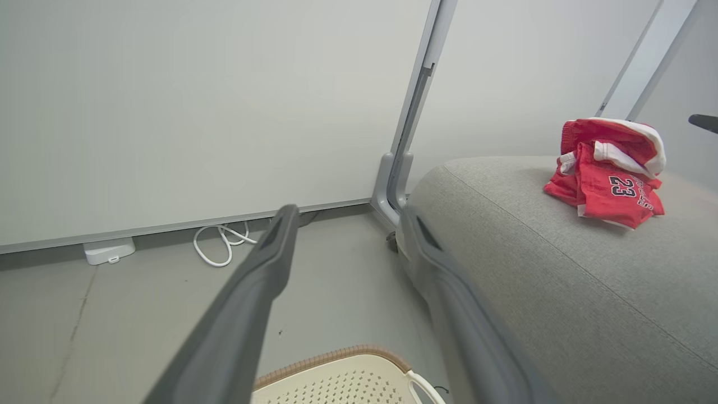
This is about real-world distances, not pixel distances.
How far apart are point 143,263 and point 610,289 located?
0.858 m

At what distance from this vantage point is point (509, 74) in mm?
873

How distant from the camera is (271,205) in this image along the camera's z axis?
0.732 metres

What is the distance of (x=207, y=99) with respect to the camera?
53.0 centimetres

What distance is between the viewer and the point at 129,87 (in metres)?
0.462

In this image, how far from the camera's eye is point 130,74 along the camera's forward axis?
0.453 meters

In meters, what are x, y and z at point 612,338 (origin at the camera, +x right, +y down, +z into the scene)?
(0.294, 0.168, 0.303)

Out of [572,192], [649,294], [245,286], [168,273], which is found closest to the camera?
[245,286]

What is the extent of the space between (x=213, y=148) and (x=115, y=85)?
0.192 m

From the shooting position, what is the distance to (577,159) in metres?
0.443

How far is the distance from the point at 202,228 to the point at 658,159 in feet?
3.113

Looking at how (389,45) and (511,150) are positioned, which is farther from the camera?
(511,150)

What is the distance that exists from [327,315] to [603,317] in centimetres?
47.3

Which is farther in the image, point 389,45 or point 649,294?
point 389,45

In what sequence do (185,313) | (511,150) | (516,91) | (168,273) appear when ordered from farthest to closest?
(511,150) > (516,91) > (168,273) > (185,313)

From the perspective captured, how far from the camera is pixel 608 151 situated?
406mm

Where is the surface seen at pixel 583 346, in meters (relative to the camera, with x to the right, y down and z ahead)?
(0.275, 0.188, 0.324)

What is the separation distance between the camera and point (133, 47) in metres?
0.437

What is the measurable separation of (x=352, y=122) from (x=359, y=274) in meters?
0.398

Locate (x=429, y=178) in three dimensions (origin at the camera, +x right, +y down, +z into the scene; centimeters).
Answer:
(15.3, -3.3, 59.0)

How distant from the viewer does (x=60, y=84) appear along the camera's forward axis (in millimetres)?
415

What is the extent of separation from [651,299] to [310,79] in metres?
0.660

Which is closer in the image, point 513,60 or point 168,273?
point 168,273
